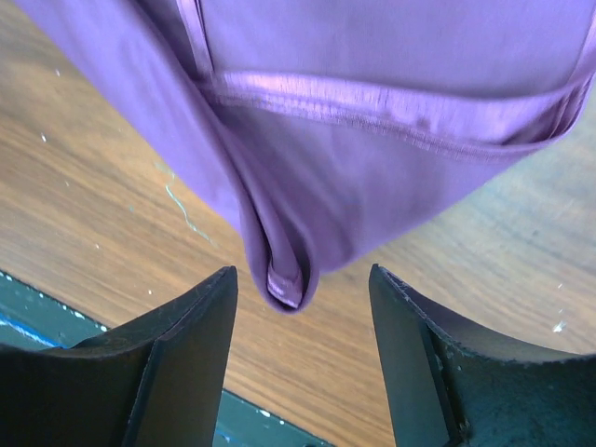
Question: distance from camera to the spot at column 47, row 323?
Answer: About 12.9 in.

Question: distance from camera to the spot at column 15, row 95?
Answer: About 8.3 in.

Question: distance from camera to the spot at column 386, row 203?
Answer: About 7.1 in.

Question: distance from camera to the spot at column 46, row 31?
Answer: About 6.5 in.

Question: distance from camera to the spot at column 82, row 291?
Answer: About 11.6 in.

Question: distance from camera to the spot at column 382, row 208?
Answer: About 7.2 in.

